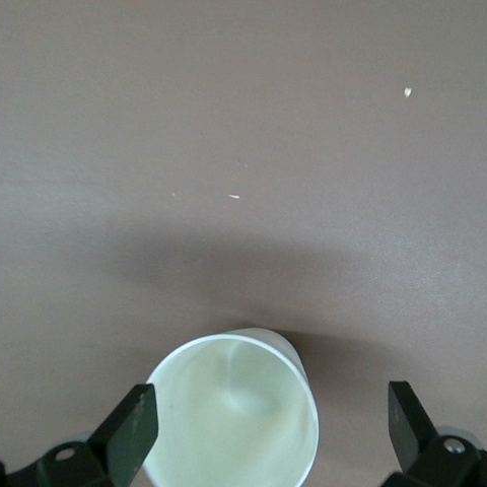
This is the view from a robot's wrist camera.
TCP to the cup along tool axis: 6 centimeters
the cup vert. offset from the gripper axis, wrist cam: down: 5 centimeters
